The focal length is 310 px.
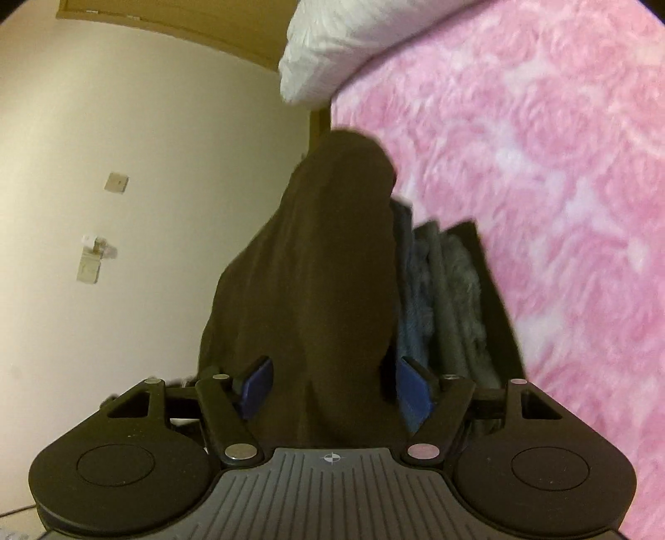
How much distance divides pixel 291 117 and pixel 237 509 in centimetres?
142.1

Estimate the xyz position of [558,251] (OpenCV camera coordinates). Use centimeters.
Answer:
(22.5, -2.9, 22.8)

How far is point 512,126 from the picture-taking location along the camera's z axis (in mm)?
268

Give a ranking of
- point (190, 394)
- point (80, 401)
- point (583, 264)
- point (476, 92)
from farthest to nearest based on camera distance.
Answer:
point (80, 401)
point (476, 92)
point (583, 264)
point (190, 394)

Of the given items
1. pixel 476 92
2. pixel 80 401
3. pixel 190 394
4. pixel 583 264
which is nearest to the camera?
pixel 190 394

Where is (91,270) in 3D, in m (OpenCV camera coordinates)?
(-0.779, -0.039, 0.819)

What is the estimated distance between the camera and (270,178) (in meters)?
1.18

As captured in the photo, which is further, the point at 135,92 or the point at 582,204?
the point at 135,92

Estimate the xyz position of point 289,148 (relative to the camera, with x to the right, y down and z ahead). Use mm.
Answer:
(-143, -571, 1224)

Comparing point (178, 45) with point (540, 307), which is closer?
point (540, 307)

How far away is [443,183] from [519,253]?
13.5 centimetres

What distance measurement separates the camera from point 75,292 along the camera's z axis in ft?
2.56

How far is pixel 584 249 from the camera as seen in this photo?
205 mm

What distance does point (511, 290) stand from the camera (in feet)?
0.88

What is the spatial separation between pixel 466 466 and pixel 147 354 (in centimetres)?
109.5

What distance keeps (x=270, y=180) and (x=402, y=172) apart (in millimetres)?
862

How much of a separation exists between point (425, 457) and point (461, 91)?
0.44 metres

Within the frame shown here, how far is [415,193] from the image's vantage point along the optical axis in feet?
1.27

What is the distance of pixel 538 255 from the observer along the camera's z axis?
247 millimetres

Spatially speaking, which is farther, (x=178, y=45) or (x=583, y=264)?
(x=178, y=45)

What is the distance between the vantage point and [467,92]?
321 mm

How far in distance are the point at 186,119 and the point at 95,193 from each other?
0.44 m

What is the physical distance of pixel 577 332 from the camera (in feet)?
0.66
